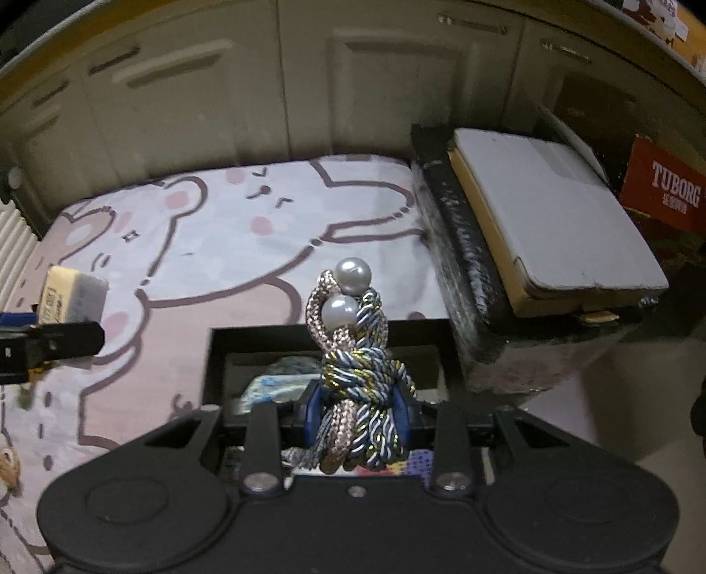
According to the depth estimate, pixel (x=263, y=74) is 31cm from the camera.
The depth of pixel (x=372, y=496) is 5cm.
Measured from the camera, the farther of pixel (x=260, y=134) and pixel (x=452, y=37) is pixel (x=260, y=134).
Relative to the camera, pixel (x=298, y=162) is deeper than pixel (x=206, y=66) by 14cm.
